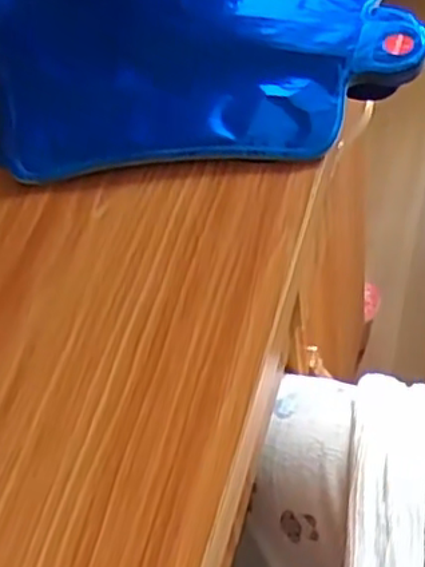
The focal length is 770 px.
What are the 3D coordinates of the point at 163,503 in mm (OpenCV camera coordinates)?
(-17, 80, 282)

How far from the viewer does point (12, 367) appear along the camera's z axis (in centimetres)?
33.3

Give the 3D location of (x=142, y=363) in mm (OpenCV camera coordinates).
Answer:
(-29, 33, 322)

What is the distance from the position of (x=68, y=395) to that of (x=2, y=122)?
0.18 meters

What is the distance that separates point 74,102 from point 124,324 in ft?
0.49

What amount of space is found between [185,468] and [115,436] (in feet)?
0.10

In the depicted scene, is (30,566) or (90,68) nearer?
(30,566)

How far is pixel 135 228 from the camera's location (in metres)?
0.37

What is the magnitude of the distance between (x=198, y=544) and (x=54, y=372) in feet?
0.32

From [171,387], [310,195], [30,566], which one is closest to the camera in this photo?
[30,566]

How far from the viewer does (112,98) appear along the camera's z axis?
0.42 meters

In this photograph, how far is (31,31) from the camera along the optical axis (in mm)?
465

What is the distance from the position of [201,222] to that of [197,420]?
0.338ft

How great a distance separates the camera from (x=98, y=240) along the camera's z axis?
366 mm

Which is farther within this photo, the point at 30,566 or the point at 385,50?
the point at 385,50

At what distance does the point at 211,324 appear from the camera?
0.33 metres

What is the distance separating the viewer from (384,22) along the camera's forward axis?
41.4 centimetres

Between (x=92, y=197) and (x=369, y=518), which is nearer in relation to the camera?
(x=92, y=197)

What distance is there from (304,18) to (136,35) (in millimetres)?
96

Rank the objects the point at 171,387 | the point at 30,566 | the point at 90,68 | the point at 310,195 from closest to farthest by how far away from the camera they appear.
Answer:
the point at 30,566 < the point at 171,387 < the point at 310,195 < the point at 90,68

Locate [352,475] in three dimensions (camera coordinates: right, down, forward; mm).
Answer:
(86, 119, 469)

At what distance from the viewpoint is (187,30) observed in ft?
1.44

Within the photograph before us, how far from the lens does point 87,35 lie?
17.75 inches
